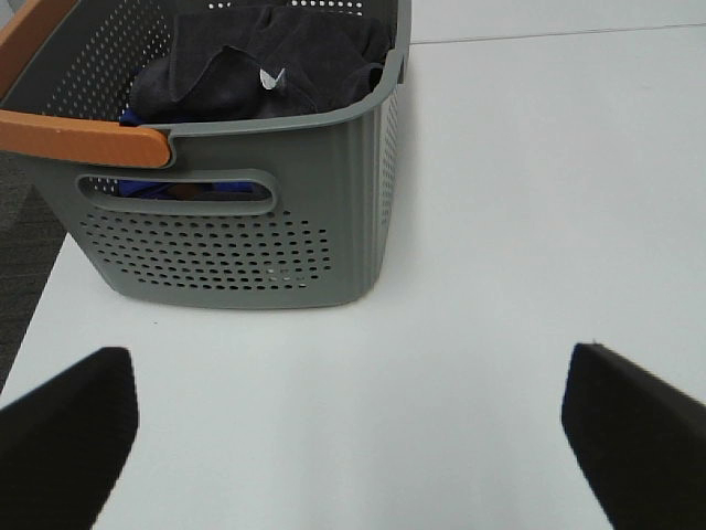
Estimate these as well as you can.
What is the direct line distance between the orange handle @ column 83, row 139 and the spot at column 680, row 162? Roughly 51.1cm
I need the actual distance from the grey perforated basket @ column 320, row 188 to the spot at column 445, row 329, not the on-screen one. Roughly 16.3cm
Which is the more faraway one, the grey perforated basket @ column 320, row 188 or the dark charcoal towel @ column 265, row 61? The dark charcoal towel
